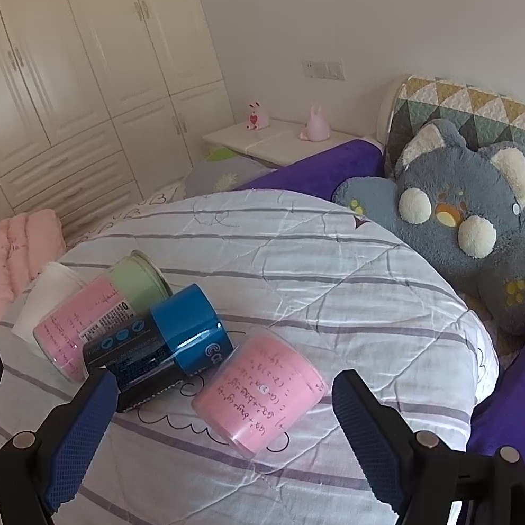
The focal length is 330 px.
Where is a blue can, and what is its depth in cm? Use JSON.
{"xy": [180, 340], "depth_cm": 23.2}
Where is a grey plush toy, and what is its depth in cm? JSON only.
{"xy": [465, 208], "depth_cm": 56.2}
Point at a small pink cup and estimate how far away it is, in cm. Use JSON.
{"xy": [265, 385], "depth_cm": 18.5}
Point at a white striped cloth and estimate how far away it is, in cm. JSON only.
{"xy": [171, 524], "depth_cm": 17.4}
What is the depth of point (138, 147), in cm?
188.2
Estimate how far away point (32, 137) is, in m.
1.53
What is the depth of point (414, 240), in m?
0.68
